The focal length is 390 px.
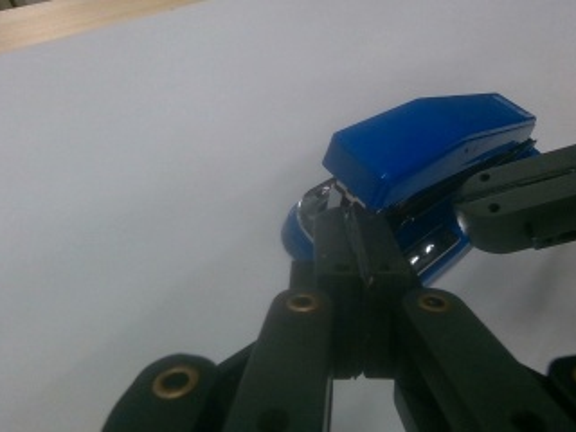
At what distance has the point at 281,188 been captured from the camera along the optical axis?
0.590ft

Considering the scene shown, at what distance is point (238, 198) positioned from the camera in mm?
174

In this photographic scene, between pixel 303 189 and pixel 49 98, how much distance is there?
0.144 m

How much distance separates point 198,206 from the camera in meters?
0.171

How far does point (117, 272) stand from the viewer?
149 mm

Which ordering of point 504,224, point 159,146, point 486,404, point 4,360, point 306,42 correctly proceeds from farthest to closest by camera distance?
point 306,42 > point 159,146 > point 4,360 > point 504,224 > point 486,404

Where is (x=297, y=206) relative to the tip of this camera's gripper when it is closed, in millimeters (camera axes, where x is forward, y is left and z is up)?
(41, 11, 11)

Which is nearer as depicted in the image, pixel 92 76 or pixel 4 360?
pixel 4 360

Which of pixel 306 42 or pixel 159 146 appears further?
pixel 306 42

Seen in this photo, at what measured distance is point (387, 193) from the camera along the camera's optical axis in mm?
109

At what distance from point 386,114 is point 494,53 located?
21.0cm

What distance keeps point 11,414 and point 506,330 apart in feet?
0.542

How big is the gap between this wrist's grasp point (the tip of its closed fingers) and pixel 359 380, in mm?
49

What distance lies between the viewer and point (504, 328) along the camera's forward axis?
142 mm

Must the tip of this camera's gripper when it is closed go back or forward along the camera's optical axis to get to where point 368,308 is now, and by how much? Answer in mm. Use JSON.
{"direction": "back", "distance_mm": 49}

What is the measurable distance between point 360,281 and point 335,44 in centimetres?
23.9

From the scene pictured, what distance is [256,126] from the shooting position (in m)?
0.206

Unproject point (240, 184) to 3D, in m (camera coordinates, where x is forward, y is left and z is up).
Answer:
(0.180, 0.022, 0.014)

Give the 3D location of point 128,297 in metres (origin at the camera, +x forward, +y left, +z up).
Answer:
(0.143, 0.057, -0.029)

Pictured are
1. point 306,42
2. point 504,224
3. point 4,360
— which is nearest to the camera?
point 504,224

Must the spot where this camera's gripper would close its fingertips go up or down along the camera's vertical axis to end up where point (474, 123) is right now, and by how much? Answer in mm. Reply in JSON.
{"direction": "up", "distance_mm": 40}

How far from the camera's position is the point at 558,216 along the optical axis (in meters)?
0.102

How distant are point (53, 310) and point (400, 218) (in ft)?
0.410

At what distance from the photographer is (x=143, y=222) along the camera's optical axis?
6.45 inches

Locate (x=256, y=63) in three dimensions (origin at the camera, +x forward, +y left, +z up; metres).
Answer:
(0.242, 0.019, 0.094)

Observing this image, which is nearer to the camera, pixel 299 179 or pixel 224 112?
pixel 299 179

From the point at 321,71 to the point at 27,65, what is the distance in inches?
6.62
